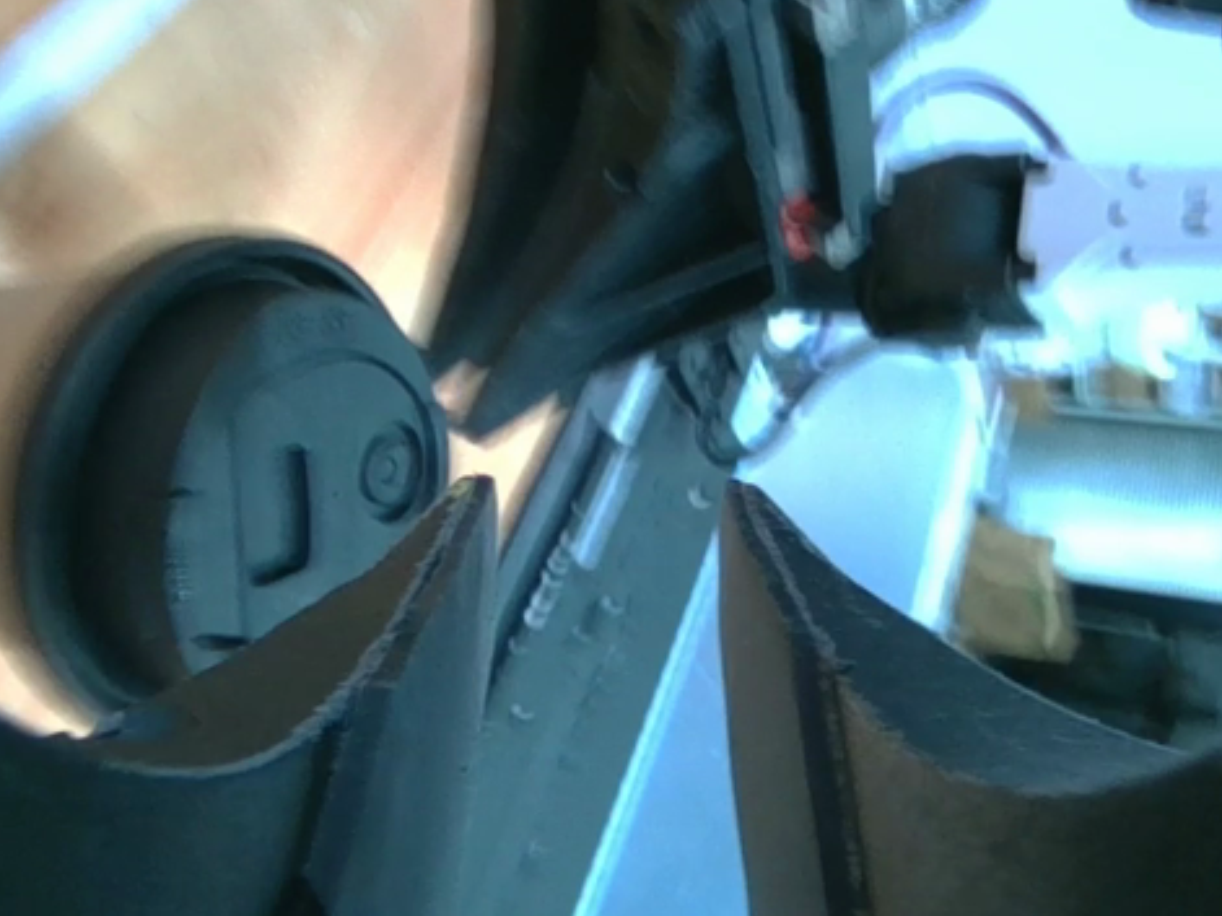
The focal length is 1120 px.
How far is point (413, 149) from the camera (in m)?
0.359
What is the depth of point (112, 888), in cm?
4.4
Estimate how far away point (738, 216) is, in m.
0.236
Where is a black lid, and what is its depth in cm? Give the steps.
Position in the image: (239, 437)
Opposite edges: (17, 564), (397, 326)
Size in the image = √((397 − 17)² + (564 − 326)²) = 448 px
True size ≈ 7.1 cm
Depth = focal length × true size / size in the image = 1120 × 7.1 / 448 = 17.8 cm
